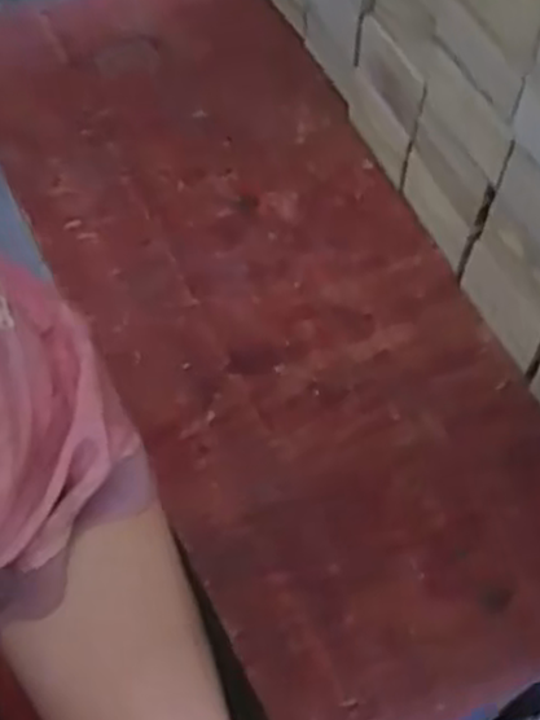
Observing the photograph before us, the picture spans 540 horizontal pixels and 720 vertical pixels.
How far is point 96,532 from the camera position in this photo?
0.353 metres

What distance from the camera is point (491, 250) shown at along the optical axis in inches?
30.80

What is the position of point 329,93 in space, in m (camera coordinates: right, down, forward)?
(0.057, -0.255, 0.934)

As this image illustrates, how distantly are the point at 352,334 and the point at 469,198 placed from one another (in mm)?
147

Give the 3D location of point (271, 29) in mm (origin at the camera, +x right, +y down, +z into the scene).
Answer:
(1, -344, 1016)

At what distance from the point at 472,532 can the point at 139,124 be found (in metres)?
0.510

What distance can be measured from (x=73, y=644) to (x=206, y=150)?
0.633m

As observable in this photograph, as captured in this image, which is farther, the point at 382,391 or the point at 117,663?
the point at 382,391

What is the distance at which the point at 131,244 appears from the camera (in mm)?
851

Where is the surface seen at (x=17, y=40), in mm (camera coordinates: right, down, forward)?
(-264, -333, 1018)

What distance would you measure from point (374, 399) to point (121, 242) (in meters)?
0.266

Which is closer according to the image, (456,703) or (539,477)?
(456,703)

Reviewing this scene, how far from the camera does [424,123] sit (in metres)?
0.819

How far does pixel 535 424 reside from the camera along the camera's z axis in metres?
0.777

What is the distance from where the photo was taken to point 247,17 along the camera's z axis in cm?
101.9

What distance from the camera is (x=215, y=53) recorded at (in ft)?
3.346

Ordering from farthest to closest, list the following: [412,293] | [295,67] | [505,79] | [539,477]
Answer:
[295,67] > [412,293] > [539,477] > [505,79]

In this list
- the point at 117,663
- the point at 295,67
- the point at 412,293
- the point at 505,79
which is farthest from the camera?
the point at 295,67

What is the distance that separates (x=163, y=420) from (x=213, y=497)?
8.0 cm

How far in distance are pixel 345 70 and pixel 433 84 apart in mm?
151

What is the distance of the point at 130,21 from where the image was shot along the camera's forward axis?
103.2cm

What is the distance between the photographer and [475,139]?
29.44 inches

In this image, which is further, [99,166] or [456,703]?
[99,166]
